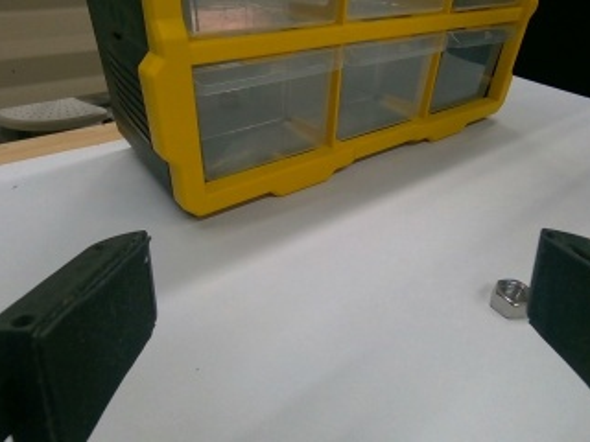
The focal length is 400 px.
By my estimate, point (471, 41) is 36.9 cm from the camera.
The camera is separated from point (382, 183) by 34.2 cm.
The z-distance from the camera to point (452, 302) is 23.4 cm.
In this image, the depth of point (511, 181) is roughly 35.1 cm.
Point (432, 409) has a depth from the camera of 18.1 cm.
